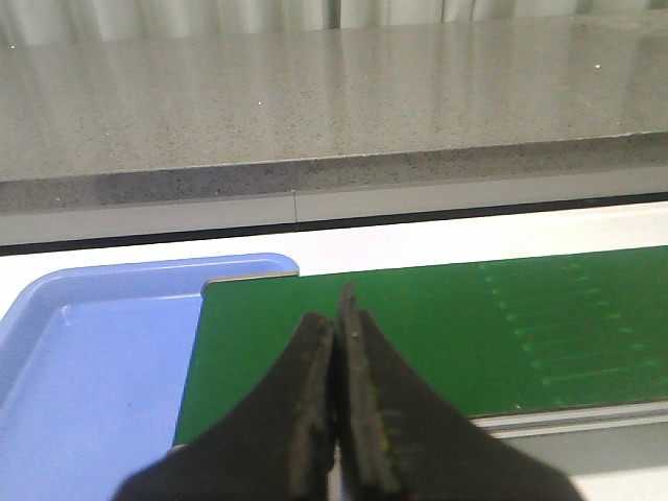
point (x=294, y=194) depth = 576 millimetres
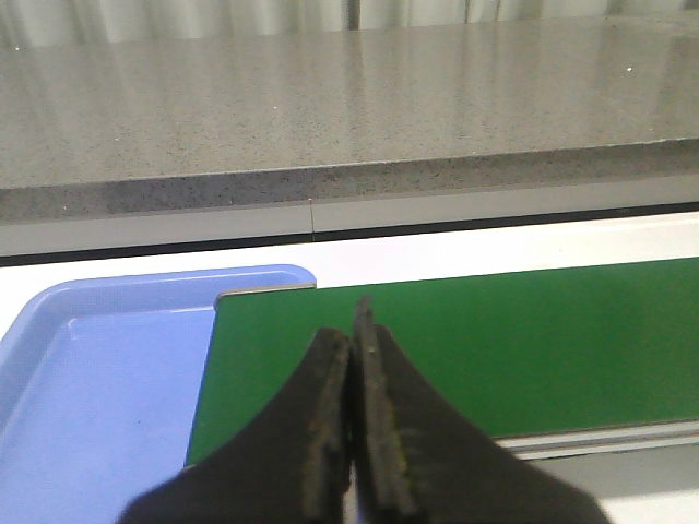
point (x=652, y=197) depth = 613 millimetres
